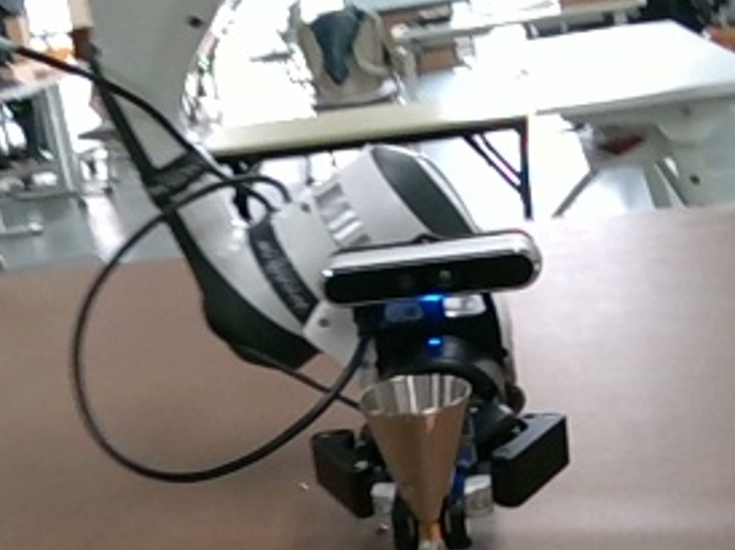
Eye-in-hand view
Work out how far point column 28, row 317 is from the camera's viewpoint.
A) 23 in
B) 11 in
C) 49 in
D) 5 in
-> C
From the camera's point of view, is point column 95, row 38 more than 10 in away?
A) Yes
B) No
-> A
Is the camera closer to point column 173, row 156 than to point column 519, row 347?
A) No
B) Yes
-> B
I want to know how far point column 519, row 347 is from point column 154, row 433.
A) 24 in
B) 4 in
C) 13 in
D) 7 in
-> C
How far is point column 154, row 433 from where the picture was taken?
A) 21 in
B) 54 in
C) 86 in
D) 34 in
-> D
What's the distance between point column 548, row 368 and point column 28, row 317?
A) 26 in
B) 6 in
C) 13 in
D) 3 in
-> A
